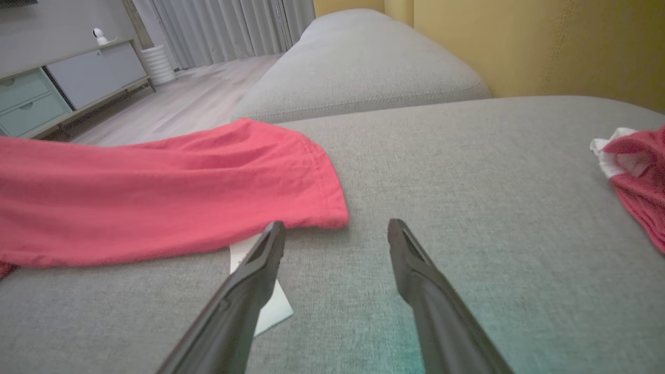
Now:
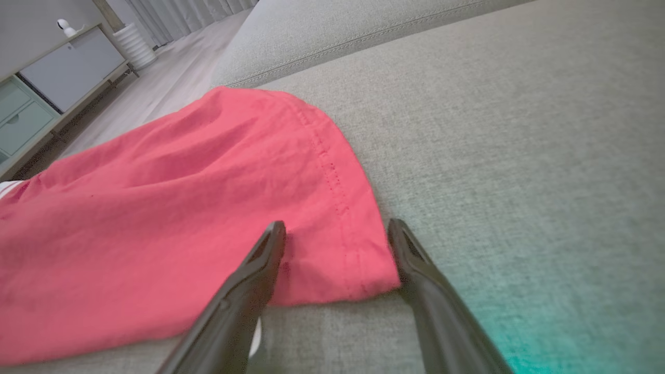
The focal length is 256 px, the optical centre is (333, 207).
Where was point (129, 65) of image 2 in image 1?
[148, 80]
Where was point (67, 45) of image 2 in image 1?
[97, 52]
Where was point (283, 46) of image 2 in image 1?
[298, 97]
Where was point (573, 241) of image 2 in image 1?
[435, 224]
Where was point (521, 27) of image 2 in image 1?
[456, 117]
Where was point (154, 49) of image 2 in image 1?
[175, 70]
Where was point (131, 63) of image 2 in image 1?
[151, 79]
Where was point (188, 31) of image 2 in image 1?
[211, 62]
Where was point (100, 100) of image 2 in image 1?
[112, 105]
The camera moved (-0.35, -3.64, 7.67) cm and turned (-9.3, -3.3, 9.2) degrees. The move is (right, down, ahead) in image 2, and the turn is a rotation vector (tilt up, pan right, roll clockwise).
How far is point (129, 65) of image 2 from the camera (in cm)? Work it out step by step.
In image 1: (148, 80)
Lens distortion: too large to triangulate
Estimated depth: about 231.2 cm
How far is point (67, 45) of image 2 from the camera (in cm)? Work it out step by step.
In image 1: (97, 52)
Lens distortion: too large to triangulate
Estimated depth: about 175.8 cm
